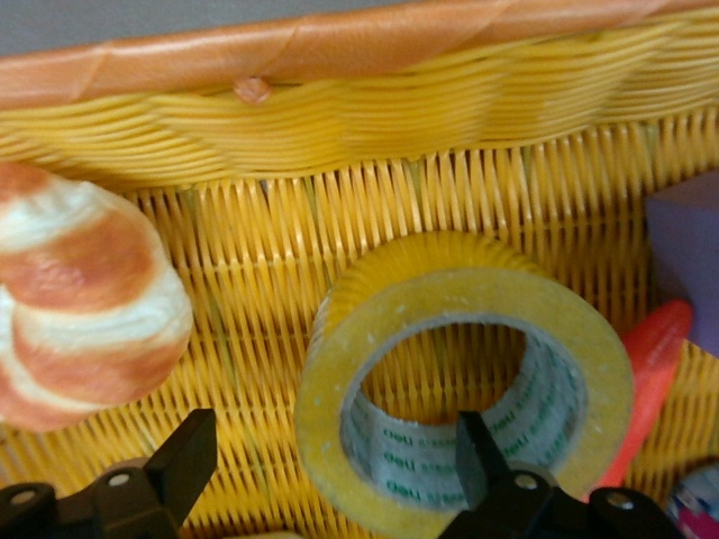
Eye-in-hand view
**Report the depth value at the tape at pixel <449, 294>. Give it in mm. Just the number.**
132

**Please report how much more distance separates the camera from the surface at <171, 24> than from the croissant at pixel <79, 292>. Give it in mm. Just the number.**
26

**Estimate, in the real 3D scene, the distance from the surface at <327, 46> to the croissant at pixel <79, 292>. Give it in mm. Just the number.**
99

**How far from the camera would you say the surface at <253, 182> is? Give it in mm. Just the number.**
166

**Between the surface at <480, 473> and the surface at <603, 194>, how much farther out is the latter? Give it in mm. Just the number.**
49

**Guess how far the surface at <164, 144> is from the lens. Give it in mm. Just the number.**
131

